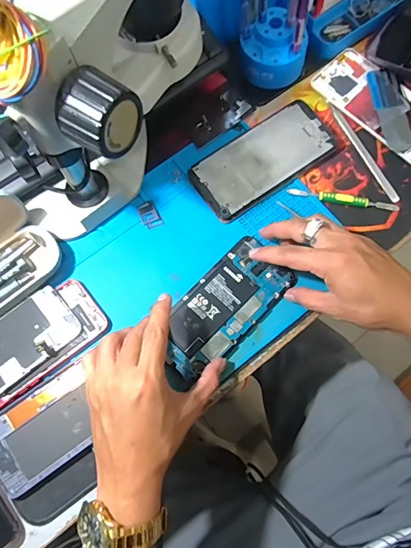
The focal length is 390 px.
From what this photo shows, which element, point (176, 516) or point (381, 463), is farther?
point (176, 516)

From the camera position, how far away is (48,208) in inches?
16.54

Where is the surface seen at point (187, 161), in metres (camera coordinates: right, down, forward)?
(-0.019, -0.124, 0.450)

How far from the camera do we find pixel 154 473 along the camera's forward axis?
0.30 m

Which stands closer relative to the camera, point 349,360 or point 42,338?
point 42,338

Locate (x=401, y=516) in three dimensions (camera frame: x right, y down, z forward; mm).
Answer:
(209, 258, 378)

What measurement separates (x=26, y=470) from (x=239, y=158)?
381 millimetres

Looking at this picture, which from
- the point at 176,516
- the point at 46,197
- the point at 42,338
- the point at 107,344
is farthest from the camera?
the point at 176,516

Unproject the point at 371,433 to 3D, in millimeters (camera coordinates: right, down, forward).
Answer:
(196, 188, 429)

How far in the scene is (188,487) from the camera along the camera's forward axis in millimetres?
514

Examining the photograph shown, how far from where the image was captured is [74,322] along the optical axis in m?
0.39

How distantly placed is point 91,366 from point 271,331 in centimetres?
17.7

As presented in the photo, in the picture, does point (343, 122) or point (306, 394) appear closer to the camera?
point (343, 122)

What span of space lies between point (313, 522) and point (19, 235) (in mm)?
442

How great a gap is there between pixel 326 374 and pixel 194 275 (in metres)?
0.24

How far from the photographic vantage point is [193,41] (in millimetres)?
371

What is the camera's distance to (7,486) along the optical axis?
0.34 meters

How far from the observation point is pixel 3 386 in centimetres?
37.2

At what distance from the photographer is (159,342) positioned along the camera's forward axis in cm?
31.5

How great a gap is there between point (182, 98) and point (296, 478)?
1.531 ft

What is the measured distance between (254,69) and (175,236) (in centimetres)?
21.3

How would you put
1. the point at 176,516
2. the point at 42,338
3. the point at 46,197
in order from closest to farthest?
the point at 42,338, the point at 46,197, the point at 176,516

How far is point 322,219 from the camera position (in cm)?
36.2
